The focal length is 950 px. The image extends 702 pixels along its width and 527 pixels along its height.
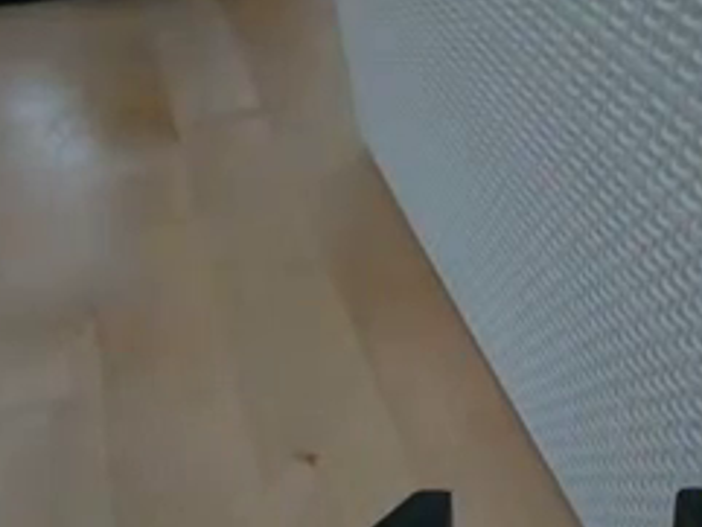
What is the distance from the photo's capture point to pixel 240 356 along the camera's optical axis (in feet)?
1.11

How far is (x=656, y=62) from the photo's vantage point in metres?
0.15

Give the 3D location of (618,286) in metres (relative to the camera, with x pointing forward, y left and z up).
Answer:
(0.188, -0.055, -0.005)

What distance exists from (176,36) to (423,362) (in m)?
0.36

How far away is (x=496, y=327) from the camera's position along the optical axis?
11.62 inches

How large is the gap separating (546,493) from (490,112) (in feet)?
0.36

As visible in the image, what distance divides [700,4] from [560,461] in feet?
0.52

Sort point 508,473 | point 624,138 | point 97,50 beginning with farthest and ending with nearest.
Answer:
point 97,50 → point 508,473 → point 624,138

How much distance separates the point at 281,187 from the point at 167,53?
0.19 metres

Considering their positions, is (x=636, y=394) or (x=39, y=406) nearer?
(x=636, y=394)

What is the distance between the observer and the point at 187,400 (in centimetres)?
32.2

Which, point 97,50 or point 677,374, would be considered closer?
point 677,374

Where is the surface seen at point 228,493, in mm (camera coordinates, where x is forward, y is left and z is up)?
(283, 36, -69)

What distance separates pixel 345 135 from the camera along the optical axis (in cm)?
48.1

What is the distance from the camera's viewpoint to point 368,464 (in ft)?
0.94

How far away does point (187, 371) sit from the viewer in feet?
1.10

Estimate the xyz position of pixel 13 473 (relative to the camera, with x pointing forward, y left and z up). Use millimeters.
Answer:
(301, 103, -65)

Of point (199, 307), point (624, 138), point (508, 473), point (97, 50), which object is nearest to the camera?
point (624, 138)

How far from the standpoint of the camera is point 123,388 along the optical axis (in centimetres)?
33.1

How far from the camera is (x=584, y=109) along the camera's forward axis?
0.18 meters

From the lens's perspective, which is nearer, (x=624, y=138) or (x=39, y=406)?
(x=624, y=138)

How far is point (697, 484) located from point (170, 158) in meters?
0.35

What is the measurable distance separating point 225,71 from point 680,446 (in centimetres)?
43.1
